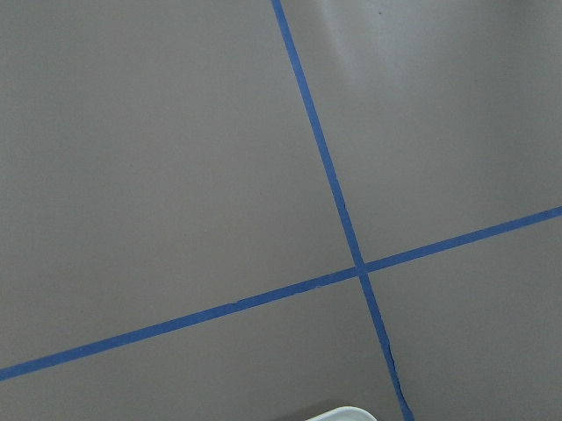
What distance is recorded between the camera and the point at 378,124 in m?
0.457

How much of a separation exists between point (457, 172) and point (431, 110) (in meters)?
0.078

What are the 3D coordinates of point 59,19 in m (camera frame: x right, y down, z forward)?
(-0.243, -0.212, 0.445)

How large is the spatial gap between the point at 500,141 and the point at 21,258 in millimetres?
521

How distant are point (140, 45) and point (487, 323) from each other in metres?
0.475

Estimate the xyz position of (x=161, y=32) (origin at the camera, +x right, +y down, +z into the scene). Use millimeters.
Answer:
(-134, -202, 454)

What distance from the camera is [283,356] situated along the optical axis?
1.298 feet

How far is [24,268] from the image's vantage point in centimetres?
38.9

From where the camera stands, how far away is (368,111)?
18.06 inches

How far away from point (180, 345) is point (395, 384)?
21.3 cm

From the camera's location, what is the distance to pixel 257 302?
0.404m

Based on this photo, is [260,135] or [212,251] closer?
[212,251]

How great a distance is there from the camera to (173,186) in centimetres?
42.0

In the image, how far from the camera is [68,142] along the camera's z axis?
1.372 ft

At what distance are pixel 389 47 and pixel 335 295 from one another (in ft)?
0.964

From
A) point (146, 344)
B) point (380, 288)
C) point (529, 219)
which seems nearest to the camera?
point (146, 344)

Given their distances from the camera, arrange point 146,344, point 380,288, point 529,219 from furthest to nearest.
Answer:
point 529,219 → point 380,288 → point 146,344

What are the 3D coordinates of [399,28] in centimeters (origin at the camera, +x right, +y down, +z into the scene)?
(14.0, -22.0, 48.5)

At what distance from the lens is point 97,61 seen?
0.439 meters

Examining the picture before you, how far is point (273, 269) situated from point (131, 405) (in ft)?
0.592

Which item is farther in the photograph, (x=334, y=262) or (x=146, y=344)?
(x=334, y=262)

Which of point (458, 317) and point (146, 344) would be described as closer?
point (146, 344)

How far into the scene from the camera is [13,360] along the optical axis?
37.1 centimetres
